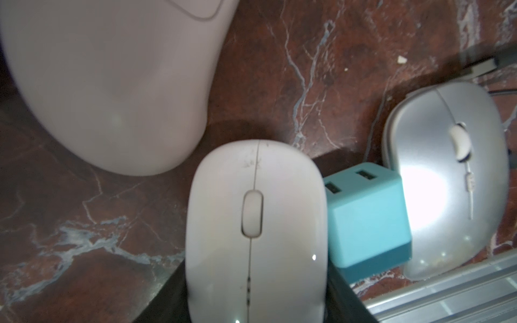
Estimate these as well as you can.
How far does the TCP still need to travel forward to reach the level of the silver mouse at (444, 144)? Around 1.6 cm to go.
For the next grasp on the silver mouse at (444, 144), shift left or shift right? Pretty sure it's right.
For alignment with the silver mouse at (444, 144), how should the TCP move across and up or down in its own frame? Move 8.6 cm to the right and 5.7 cm up.
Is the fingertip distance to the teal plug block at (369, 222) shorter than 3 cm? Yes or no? no
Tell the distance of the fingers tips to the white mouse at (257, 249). Roughly 3.5 cm.
